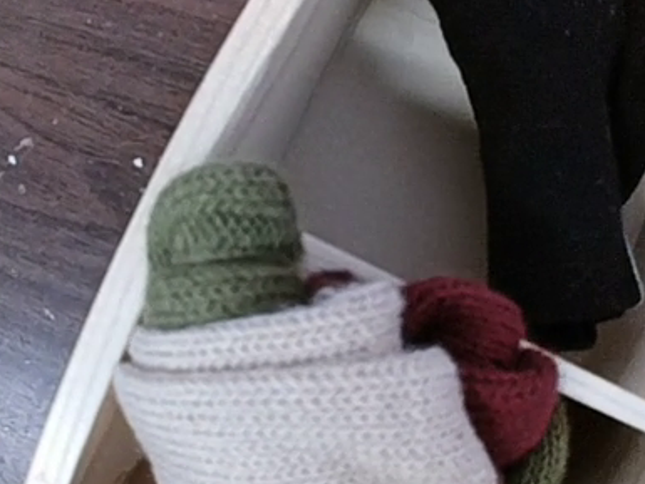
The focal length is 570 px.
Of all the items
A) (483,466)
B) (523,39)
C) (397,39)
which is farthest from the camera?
(397,39)

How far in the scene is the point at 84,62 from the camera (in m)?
0.12

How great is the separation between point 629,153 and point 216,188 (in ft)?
0.24

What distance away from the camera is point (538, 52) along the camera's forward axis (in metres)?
0.08

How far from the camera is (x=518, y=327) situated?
0.07 metres

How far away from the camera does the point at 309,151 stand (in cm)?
12.2

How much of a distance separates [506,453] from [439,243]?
58mm

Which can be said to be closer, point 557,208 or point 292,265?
point 292,265

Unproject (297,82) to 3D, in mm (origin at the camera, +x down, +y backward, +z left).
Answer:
(-28, -98, 4)

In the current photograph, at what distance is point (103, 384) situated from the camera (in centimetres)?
7.2

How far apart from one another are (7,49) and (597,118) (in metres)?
0.14

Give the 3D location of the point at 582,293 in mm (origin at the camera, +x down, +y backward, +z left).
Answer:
(9, -87, -43)

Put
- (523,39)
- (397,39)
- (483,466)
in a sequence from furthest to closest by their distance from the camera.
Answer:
(397,39)
(523,39)
(483,466)

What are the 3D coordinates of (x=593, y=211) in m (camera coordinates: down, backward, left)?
(-0.005, -0.086, -0.045)

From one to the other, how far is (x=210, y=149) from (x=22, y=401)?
0.310ft

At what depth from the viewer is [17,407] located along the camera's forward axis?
12.3 centimetres

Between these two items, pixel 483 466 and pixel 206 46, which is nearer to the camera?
pixel 483 466

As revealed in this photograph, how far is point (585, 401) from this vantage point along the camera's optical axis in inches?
2.86

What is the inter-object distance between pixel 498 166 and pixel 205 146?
48mm

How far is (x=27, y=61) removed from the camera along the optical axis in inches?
4.96

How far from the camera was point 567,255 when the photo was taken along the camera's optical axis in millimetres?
87

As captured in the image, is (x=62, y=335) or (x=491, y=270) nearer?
(x=491, y=270)
